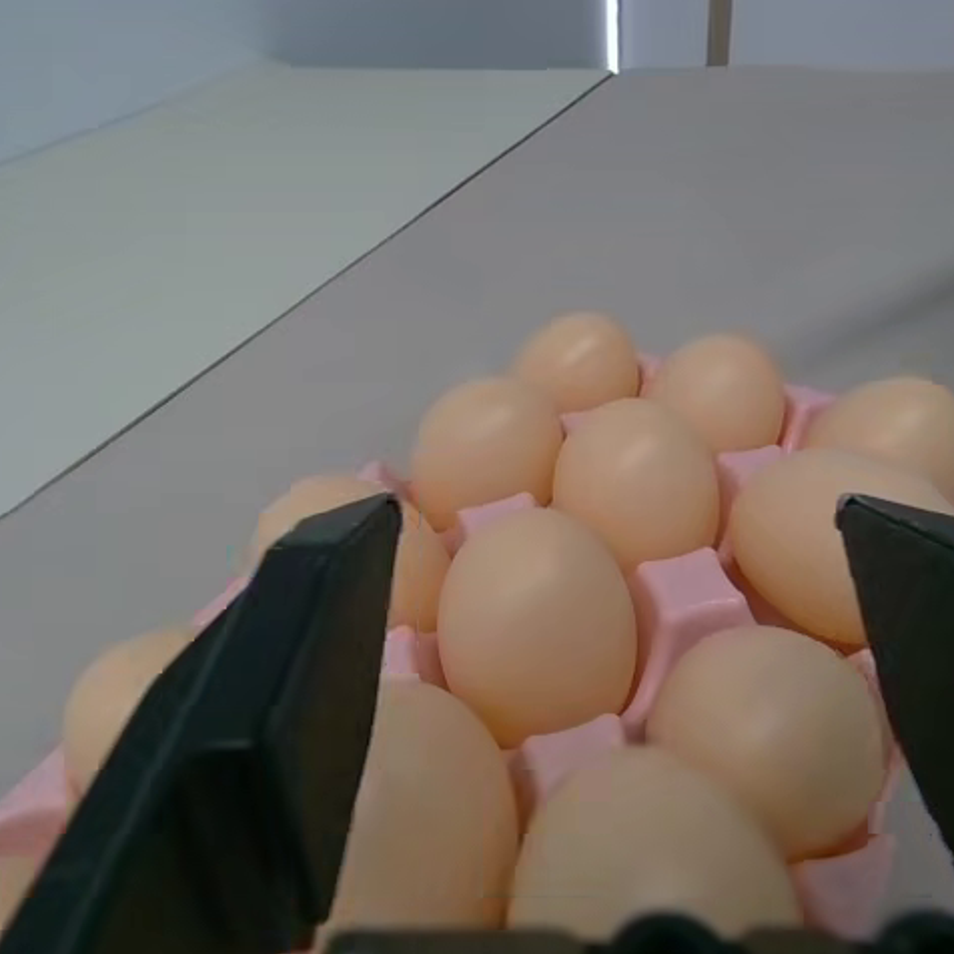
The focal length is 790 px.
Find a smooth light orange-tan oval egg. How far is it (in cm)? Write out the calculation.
Location: (762, 706)
Opposite edges: (690, 651), (871, 806)
Size in pixels = √((871 - 690)² + (806 - 651)²) = 238 px
Real size ≈ 3.7 cm
Depth = focal length × real size / size in pixels = 790 × 3.7 / 238 = 12.3 cm
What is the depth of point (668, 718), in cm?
13.2
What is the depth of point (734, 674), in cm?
12.9
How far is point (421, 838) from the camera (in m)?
0.118
